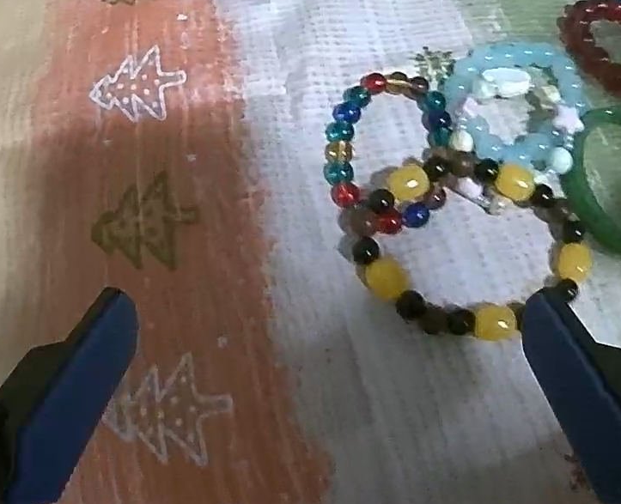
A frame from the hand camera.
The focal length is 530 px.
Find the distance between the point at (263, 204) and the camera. approximately 7.6 inches
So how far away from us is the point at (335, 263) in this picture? approximately 7.3 inches
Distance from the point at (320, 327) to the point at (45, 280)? approximately 4.1 inches
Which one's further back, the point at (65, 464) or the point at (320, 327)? the point at (320, 327)
